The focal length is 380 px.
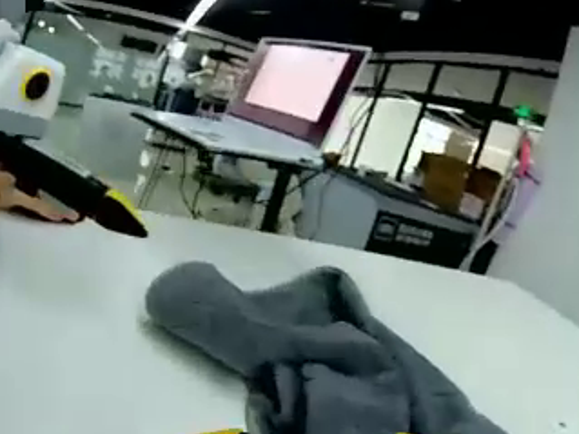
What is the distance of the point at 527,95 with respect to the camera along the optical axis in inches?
93.55

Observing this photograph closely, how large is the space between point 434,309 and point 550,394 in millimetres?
270

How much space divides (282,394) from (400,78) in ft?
13.03

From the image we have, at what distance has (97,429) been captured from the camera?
7.85 inches

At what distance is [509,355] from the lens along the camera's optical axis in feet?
1.72

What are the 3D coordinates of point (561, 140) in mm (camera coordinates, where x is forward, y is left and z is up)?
(2022, -1755, 556)

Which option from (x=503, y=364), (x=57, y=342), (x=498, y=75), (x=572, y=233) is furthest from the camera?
(x=498, y=75)

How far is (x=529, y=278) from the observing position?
2048 mm

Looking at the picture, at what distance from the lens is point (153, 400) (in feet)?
0.81

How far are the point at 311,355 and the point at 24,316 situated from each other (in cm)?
26.4

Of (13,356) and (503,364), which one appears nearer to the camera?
(13,356)

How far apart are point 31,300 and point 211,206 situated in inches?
97.91

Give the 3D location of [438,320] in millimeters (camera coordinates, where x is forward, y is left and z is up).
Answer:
(594, -250, -170)

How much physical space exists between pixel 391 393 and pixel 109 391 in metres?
0.22

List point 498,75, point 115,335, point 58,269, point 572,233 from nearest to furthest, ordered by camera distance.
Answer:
point 115,335
point 58,269
point 572,233
point 498,75

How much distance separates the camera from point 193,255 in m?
0.56

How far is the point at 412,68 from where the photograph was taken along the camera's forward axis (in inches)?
141.07

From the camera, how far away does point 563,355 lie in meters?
0.59

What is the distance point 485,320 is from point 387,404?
0.50 m

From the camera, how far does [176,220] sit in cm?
70.5

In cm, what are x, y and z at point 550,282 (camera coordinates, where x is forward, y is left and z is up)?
(190.3, -157.0, -35.3)

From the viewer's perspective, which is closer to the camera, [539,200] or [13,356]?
[13,356]

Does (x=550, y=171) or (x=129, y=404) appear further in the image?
(x=550, y=171)
